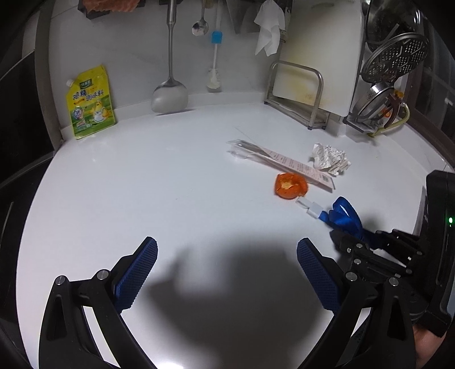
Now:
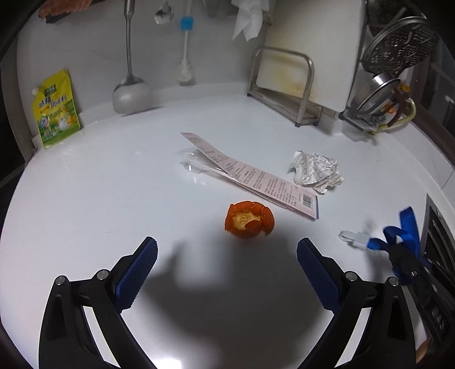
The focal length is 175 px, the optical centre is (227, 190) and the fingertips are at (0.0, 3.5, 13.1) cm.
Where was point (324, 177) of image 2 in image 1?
[336, 161]
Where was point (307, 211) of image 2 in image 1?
[327, 183]
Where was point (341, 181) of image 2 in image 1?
[349, 164]
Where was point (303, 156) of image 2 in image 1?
[320, 147]
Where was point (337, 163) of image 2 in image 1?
[344, 152]
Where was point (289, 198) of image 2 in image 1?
[313, 176]
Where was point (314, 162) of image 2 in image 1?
[328, 152]
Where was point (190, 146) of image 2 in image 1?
[232, 139]
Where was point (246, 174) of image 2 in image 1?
[281, 159]
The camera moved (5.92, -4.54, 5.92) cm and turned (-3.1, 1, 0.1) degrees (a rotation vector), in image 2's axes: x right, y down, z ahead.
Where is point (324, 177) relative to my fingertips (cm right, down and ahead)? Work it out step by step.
Match in image 1: (336, 161)
Lens distortion: too large to triangulate
Depth by eye ≈ 19.3 cm
Right of the camera ≈ 12.0 cm
Down from the camera ≈ -1.6 cm
Offset = (right, down, depth) - fingertips = (12.0, -1.6, 19.3) - (0.0, 3.5, 13.1) = (12.0, -5.1, 6.2) cm
Between the fingers? no
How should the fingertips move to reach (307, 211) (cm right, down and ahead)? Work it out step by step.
Match in image 1: (327, 183)
Lens distortion: significant, but it mostly cancels in the depth
Corrected for the turn = (327, 183) rotated by (3.1, -1, -0.1) degrees = (323, 173)
Shift in y = 173 - 211 = -38 px
Pixels from centre = 173 - 190 = -17 px
Depth = (focal length · move down - pixels from centre · move ahead) / shift = (175 · (-4.54) - (-17) · 5.92) / (-38) = (-794.5 - (-100.64)) / (-38) = -693.86 / (-38) = 18.3 cm
Right of the camera ≈ 9.0 cm
Down from the camera ≈ 2.4 cm
Offset = (right, down, depth) - fingertips = (9.0, 2.4, 18.3) - (0.0, 3.5, 13.1) = (9.0, -1.1, 5.2) cm
Between the fingers? no
